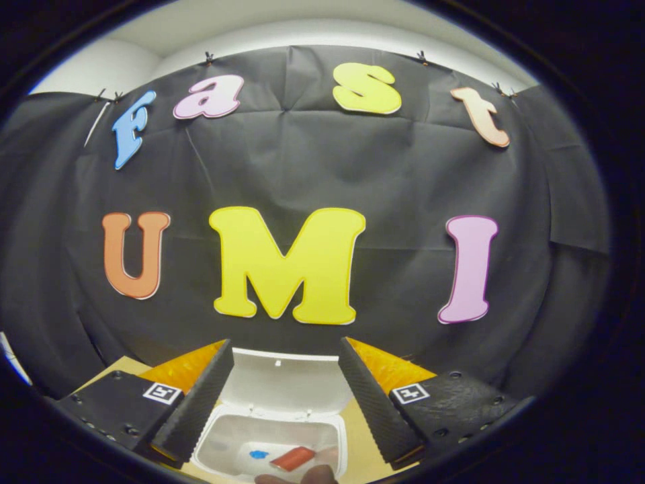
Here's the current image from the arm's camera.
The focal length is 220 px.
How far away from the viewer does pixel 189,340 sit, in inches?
17.0 in
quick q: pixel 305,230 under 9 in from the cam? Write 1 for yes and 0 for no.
0
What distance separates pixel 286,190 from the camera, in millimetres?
434 mm
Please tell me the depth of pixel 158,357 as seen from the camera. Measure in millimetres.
431 mm
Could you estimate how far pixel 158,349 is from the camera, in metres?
0.430 m
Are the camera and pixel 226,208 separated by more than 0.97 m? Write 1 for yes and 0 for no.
0
